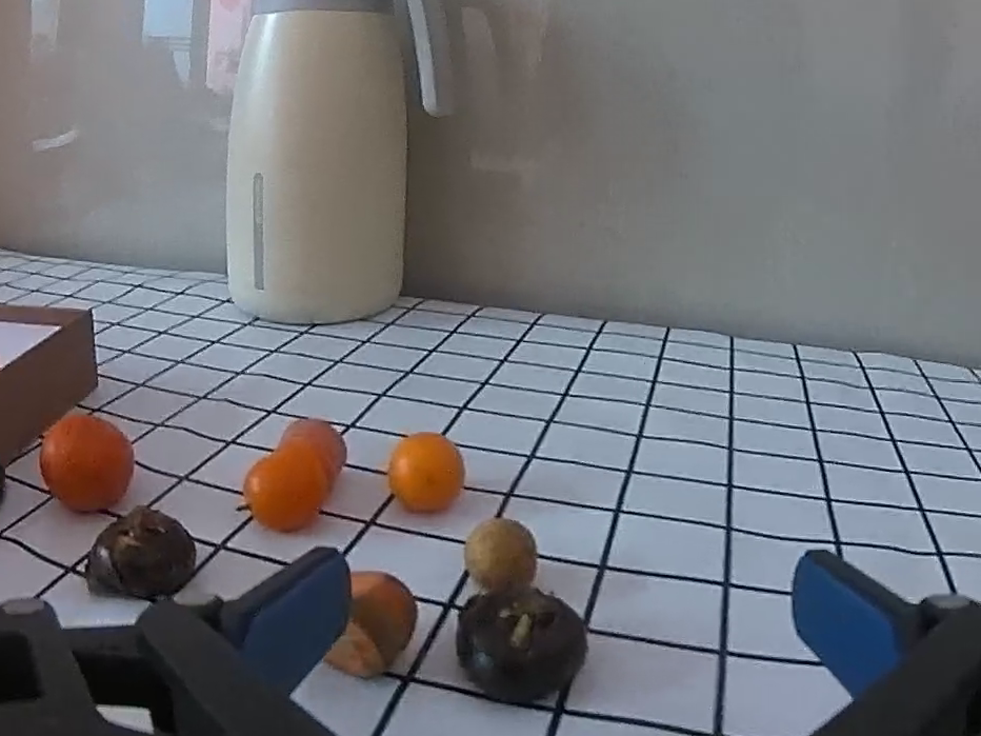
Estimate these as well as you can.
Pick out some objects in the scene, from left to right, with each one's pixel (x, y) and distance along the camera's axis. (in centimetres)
- orange fruit: [86, 462], 27.3 cm
- brown round fruit: [145, 553], 23.8 cm
- orange fruit: [286, 490], 28.8 cm
- orange fruit: [320, 435], 32.7 cm
- orange fruit: [426, 472], 31.1 cm
- small tan longan: [501, 554], 26.4 cm
- brown round fruit: [525, 644], 21.9 cm

